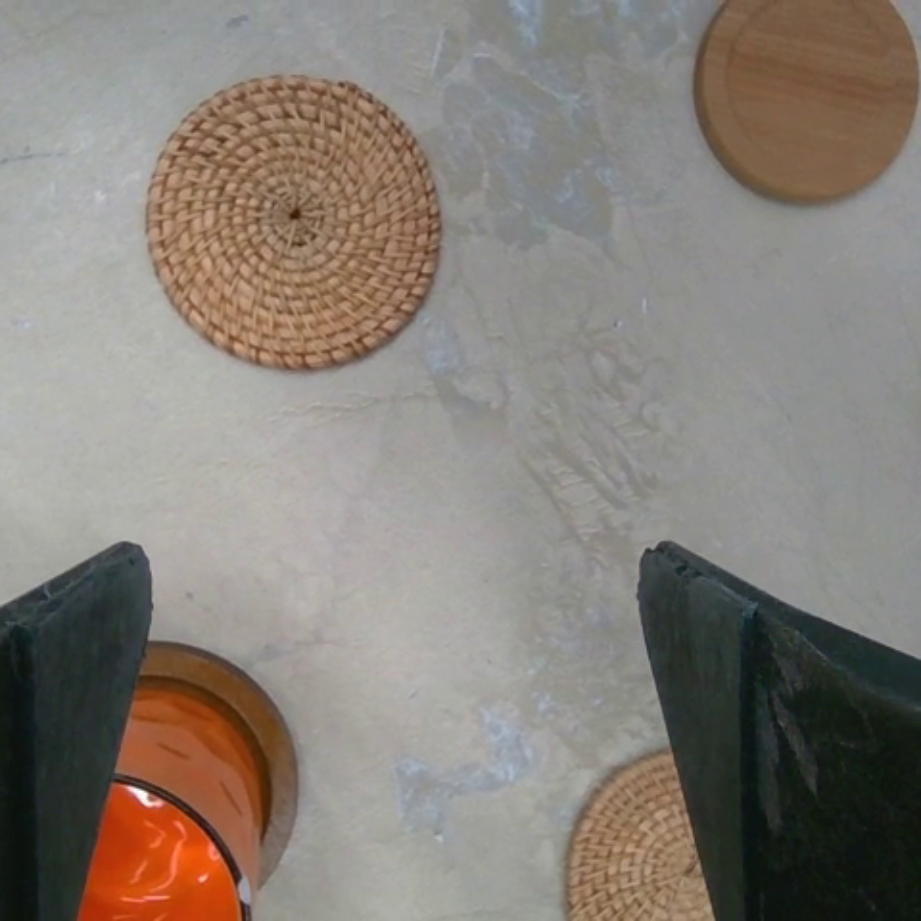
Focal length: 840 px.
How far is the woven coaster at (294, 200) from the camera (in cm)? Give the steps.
Physical size ≈ 10.8 cm
Opposite edges: (146, 222), (440, 222)
Apparent size = 440 − 146 = 294 px
Distance from the camera = focal length × physical size ÷ apparent size = 840 × 10.8 ÷ 294 = 30.9 cm
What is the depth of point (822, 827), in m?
0.086
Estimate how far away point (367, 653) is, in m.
0.320
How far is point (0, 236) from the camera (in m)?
0.301
